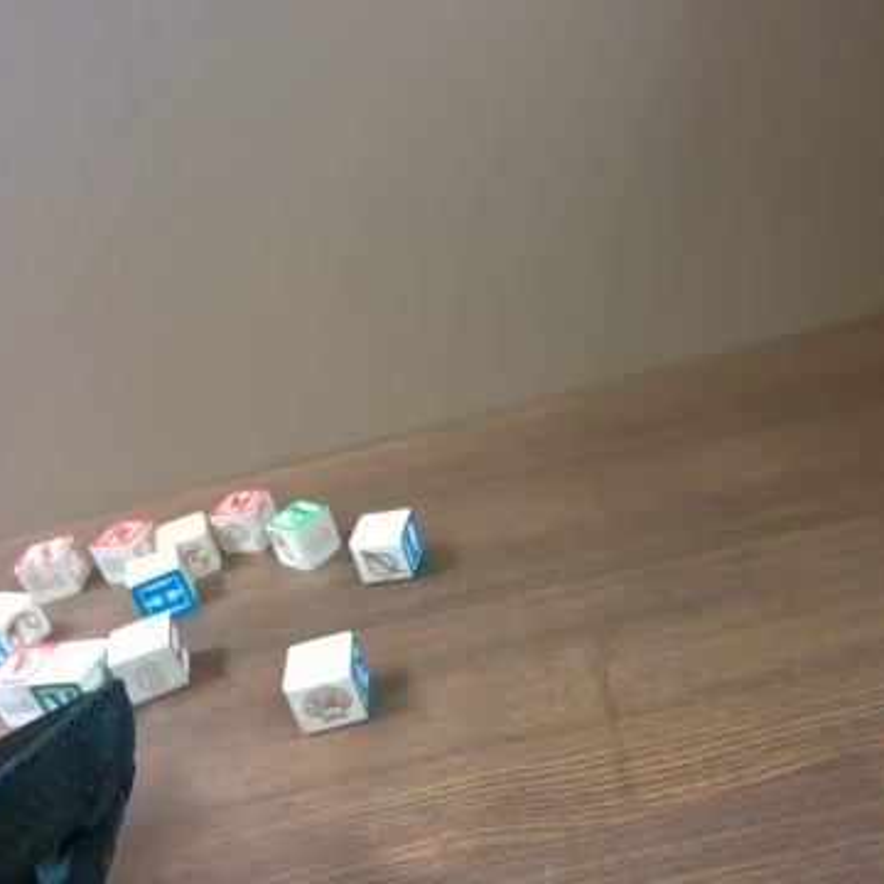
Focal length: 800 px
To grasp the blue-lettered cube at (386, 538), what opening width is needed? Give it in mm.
38 mm

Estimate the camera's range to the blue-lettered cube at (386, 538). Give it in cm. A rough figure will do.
44 cm

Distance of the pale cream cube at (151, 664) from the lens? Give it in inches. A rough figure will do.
16 in

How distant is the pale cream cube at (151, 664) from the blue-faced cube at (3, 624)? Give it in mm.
126 mm

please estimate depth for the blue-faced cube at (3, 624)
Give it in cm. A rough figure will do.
45 cm

